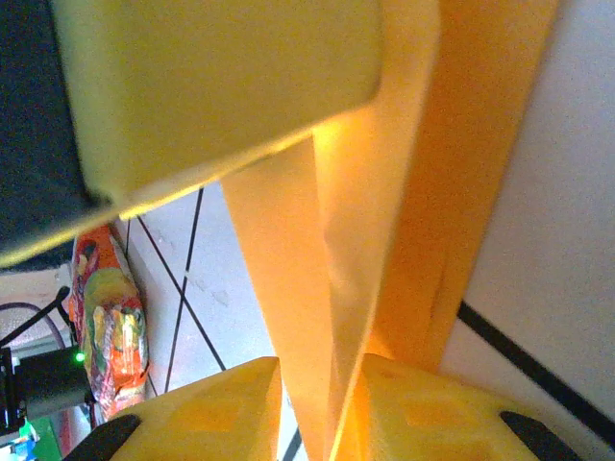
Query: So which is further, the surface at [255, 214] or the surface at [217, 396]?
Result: the surface at [255, 214]
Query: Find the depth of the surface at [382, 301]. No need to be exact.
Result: about 93 mm
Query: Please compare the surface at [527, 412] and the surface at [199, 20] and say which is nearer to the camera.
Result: the surface at [199, 20]
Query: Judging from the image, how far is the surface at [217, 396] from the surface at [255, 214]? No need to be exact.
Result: about 72 mm
